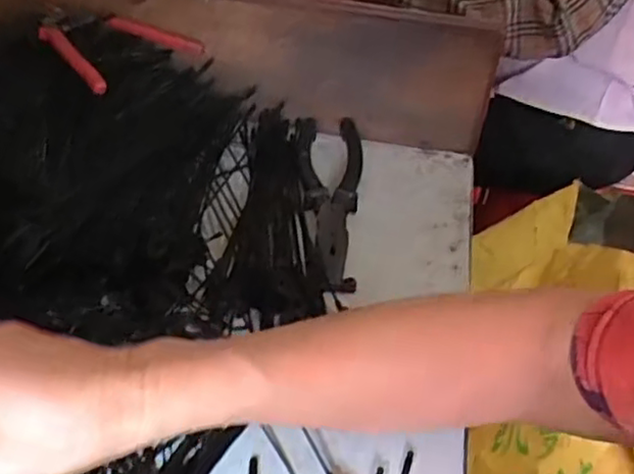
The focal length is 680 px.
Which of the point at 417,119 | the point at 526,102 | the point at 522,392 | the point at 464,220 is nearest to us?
the point at 522,392

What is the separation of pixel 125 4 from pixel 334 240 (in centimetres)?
27.3

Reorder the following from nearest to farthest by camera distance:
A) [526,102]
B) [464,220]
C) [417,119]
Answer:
1. [464,220]
2. [417,119]
3. [526,102]

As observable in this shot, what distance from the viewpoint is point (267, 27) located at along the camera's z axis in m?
0.547

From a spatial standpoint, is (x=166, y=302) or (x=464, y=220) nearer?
(x=166, y=302)

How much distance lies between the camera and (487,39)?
1.735ft

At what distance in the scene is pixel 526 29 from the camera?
716 mm

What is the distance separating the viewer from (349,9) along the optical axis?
537 mm

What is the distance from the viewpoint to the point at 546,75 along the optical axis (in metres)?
0.892

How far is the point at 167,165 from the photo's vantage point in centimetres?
50.8

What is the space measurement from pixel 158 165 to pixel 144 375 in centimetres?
24.6

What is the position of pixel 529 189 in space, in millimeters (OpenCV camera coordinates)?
(313, -71, 1000)

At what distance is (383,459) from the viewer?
0.362 meters

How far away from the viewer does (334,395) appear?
1.017 ft

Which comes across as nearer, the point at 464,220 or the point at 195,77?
the point at 464,220

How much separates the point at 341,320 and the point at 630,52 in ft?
2.260

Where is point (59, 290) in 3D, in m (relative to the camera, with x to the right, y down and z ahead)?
(-0.152, 0.031, 0.411)

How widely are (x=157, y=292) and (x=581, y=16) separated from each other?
54.4cm

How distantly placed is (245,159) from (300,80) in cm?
8.7

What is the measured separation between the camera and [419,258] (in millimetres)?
487

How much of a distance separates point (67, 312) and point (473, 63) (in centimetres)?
35.5

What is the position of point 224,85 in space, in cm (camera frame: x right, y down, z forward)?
(-8.1, -13.2, 58.9)

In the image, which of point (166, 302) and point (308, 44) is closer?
point (166, 302)
